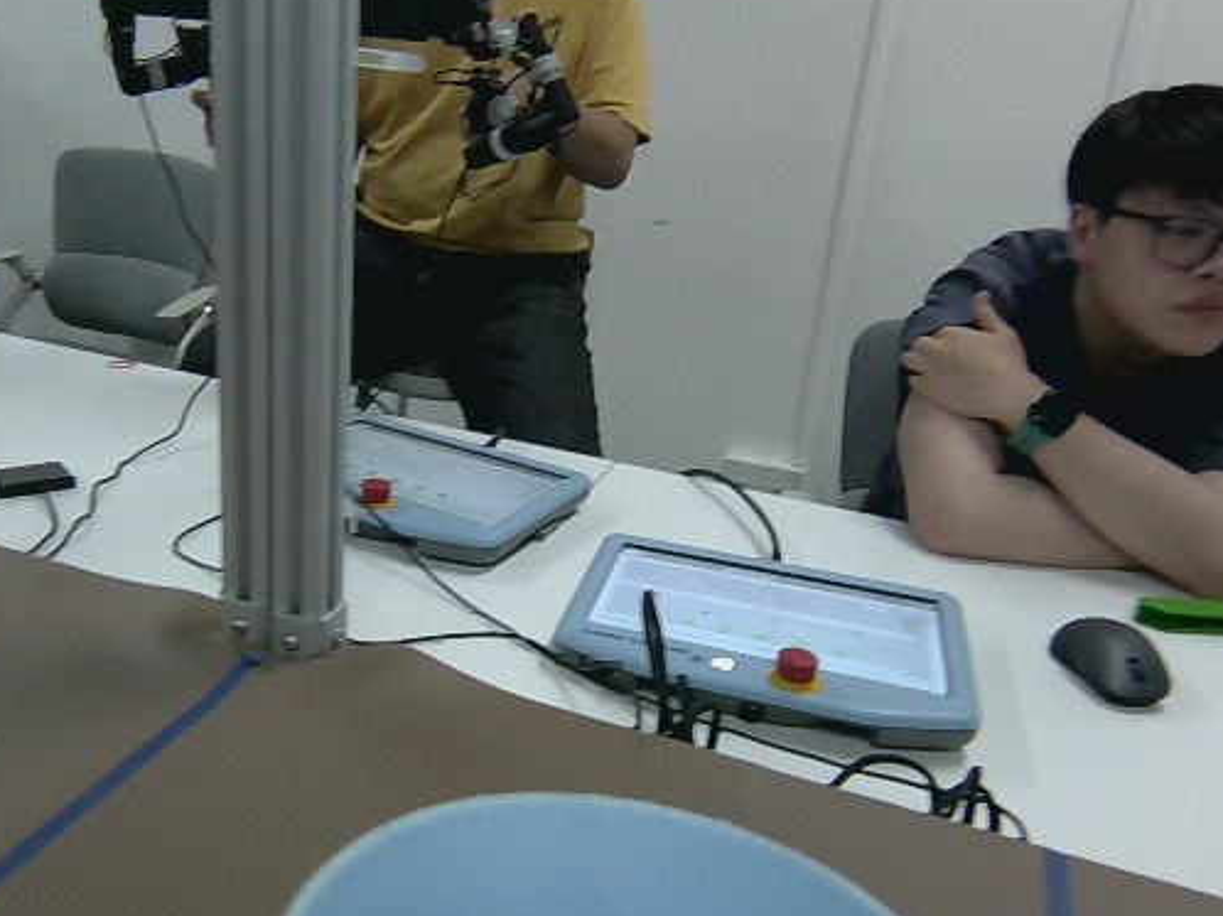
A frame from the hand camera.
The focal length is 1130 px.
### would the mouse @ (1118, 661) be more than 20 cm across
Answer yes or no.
no

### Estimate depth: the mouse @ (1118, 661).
34.2 in

